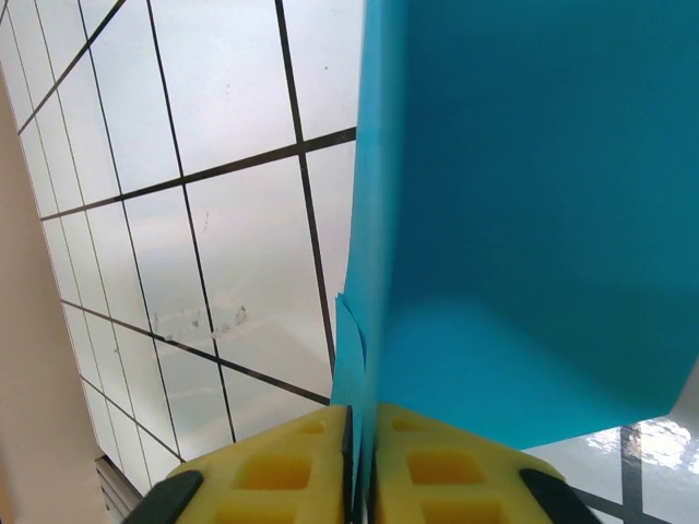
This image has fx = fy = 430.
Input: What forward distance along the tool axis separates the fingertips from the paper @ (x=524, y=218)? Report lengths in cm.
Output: 2.4 cm
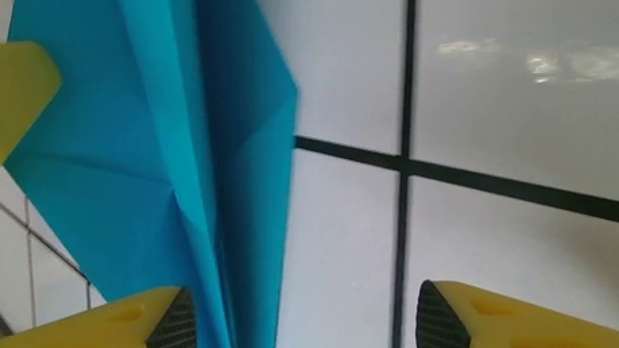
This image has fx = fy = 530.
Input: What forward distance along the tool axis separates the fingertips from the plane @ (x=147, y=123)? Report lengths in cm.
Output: 8.1 cm
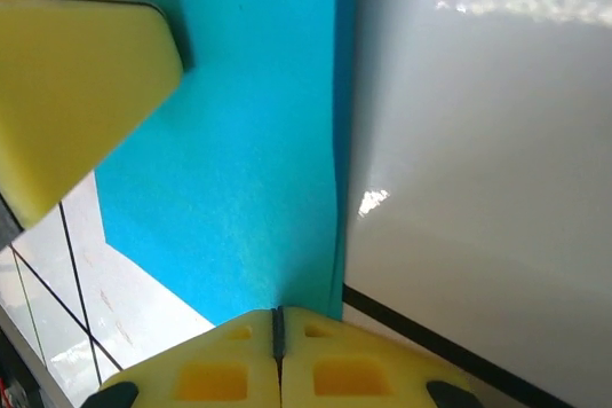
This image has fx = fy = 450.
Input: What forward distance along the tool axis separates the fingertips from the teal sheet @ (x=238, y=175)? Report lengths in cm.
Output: 1.1 cm
